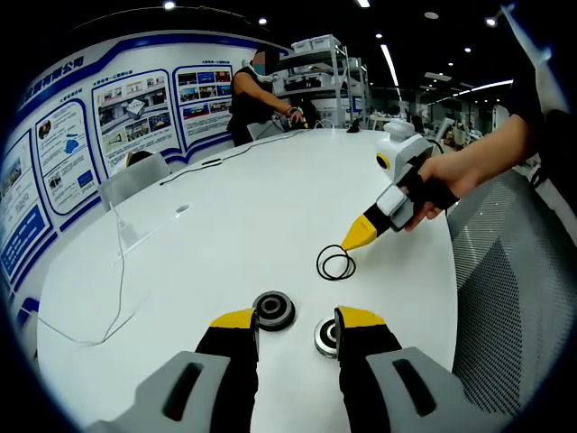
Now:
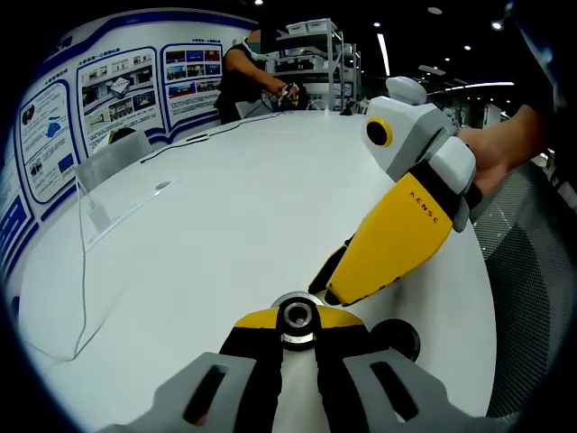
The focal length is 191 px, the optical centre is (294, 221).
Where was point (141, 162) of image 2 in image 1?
[161, 184]
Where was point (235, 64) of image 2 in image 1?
[243, 87]
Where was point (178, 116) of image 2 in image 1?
[194, 137]
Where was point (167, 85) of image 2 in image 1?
[181, 106]
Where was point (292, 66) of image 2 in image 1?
[300, 84]
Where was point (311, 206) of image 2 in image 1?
[302, 227]
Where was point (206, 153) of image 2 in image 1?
[221, 178]
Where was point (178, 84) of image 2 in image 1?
[191, 105]
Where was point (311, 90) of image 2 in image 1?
[320, 107]
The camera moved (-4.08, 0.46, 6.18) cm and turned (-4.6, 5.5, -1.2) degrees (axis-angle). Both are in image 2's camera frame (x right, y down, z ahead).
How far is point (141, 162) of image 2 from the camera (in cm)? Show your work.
Match in image 1: (161, 184)
Lens distortion: too large to triangulate
Depth by eye ≈ 60.1 cm
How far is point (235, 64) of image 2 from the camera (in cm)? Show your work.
Match in image 1: (243, 87)
Lens distortion: too large to triangulate
Depth by eye ≈ 95.2 cm
